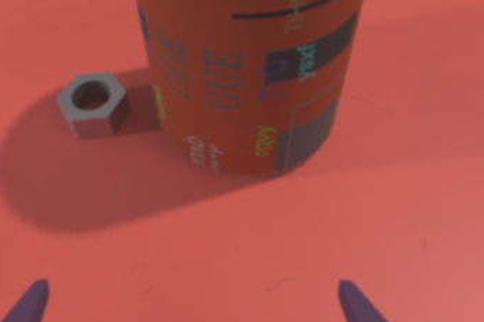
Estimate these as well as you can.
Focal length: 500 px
1. Is the nut located at the right of the gripper, in this picture?
No
2. How far should I advance the hand so its fingertips are level with the nut (centimetres)? A rough figure will do.
12 cm in the pointing direction.
3. For alignment with the point at [453, 142], would you move the gripper left or right?
I'm going with right.
